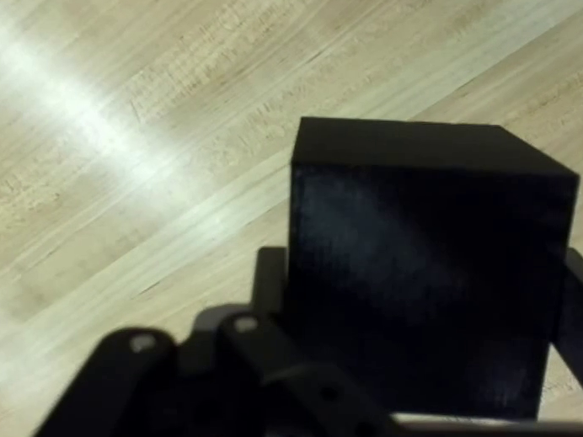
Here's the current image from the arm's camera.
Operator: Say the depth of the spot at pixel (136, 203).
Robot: 37.2 cm
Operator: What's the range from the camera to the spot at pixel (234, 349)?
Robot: 11.2 cm
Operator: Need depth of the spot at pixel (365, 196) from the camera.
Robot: 14.0 cm
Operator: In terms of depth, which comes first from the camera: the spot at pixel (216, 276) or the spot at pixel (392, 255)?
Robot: The spot at pixel (392, 255)
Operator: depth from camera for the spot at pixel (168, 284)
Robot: 39.6 cm
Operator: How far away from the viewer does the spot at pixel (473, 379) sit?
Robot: 15.2 cm
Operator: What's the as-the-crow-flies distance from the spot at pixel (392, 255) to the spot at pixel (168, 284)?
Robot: 27.4 cm
